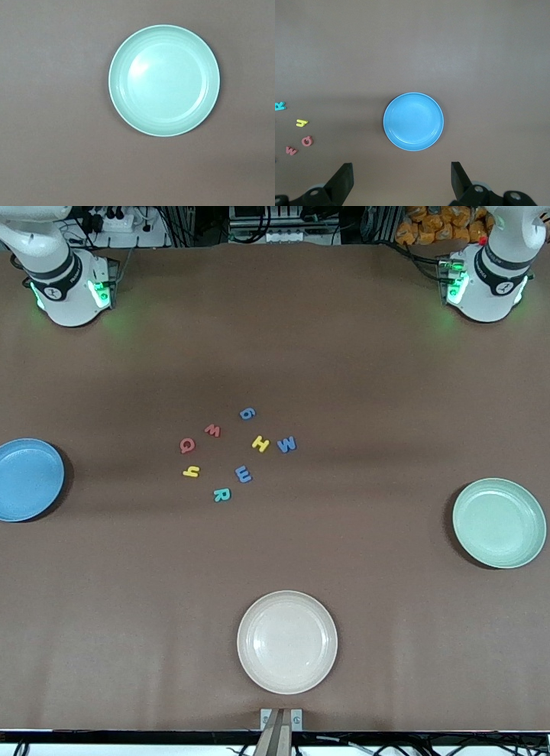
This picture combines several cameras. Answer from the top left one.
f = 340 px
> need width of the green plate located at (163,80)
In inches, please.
My estimate is 7.9 in.
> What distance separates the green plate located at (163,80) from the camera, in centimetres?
About 62.1 cm from the camera.
